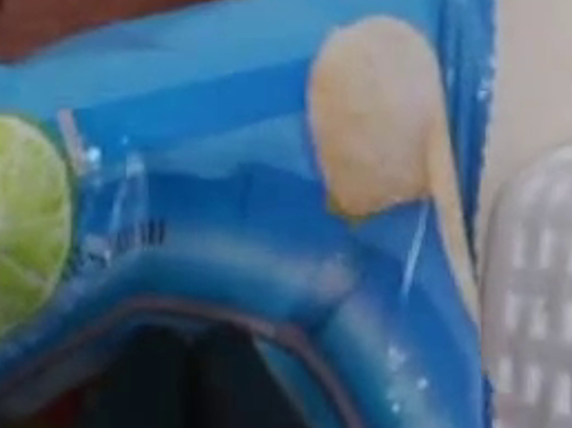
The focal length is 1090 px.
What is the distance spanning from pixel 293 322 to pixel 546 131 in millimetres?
77

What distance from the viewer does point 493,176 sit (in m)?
0.176

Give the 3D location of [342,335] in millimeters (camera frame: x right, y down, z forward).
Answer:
(6, 13, 118)

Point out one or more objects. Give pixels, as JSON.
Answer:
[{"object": "packet", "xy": [118, 160]}]

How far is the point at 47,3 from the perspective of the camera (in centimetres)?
14.2

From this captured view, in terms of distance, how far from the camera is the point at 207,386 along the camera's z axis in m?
0.103

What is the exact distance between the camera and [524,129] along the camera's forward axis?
0.580ft

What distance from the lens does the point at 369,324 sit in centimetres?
11.8

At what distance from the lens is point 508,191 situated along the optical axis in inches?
6.88

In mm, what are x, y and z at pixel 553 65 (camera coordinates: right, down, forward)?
(42, -24, 178)

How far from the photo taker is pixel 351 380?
118 mm

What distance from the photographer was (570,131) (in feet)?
0.590
